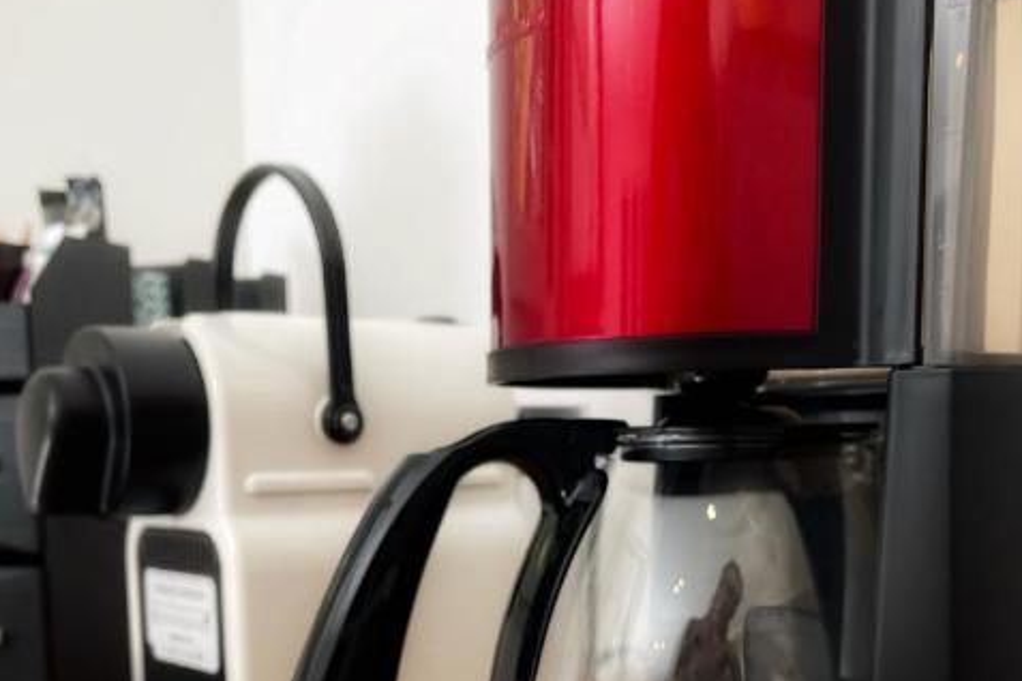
**depth of the glass coffee carafe at pixel x=654, y=585**
63.9 cm

